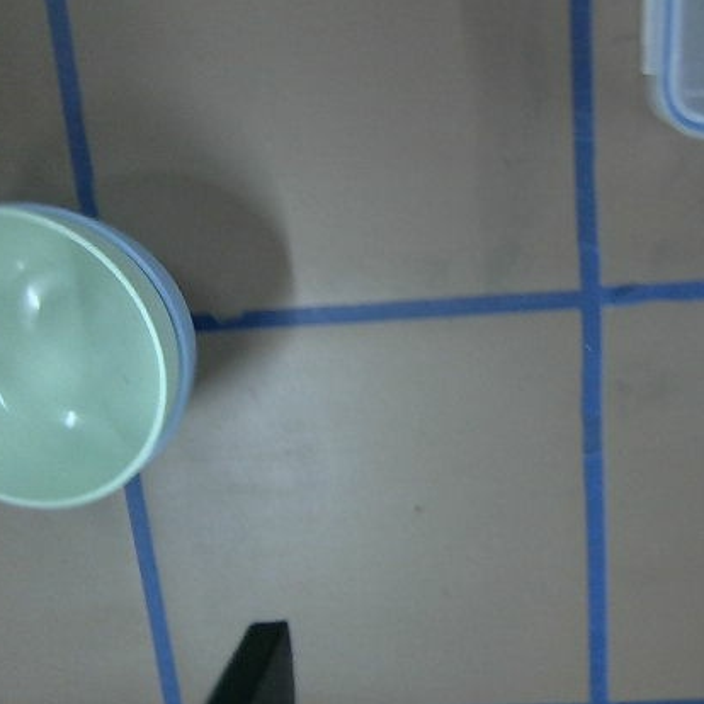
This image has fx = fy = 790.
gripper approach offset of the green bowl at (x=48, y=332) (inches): 9.6
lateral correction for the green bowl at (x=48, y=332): left
